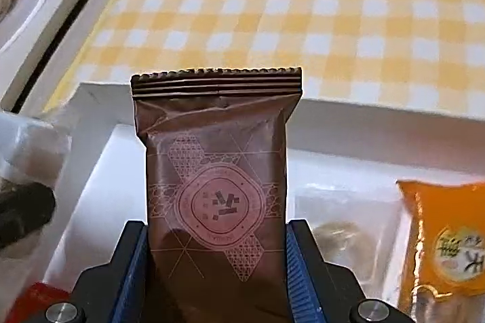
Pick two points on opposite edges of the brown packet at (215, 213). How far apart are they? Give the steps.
Physical size ≈ 3.7 cm
Edge pixels: (147, 214), (283, 213)
Size in pixels = √((283 − 147)² + (214 − 213)²) = 136 px
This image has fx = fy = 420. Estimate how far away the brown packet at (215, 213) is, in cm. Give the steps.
Distance = focal length × physical size / size in pixels = 420 × 3.7 / 136 = 11.4 cm
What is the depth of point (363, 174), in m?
0.208
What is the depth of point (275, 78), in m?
0.121
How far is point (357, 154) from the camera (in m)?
0.209
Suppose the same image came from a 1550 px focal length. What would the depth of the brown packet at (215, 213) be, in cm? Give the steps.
Distance = focal length × physical size / size in pixels = 1550 × 3.7 / 136 = 42.2 cm
